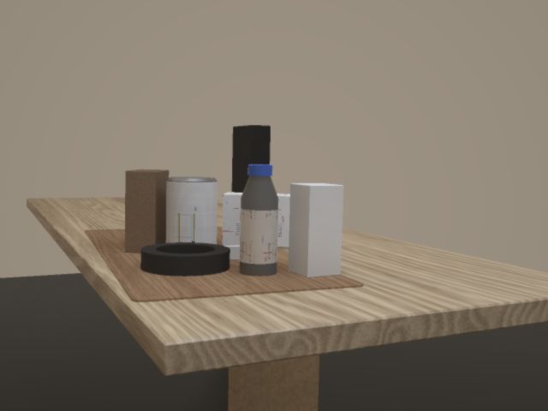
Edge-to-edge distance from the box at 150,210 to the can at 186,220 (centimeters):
1.2 centimetres
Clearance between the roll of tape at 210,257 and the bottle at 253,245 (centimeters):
1.6 centimetres
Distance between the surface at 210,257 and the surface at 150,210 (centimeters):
18.1 centimetres
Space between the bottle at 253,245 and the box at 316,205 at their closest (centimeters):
1.7 centimetres
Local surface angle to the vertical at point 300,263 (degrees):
0°
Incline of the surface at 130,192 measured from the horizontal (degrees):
90°
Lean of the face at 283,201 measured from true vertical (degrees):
0°
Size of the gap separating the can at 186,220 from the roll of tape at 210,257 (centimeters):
2.6 centimetres
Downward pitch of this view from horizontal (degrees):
5°
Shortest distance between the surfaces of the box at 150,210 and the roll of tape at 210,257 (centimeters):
5.9 centimetres
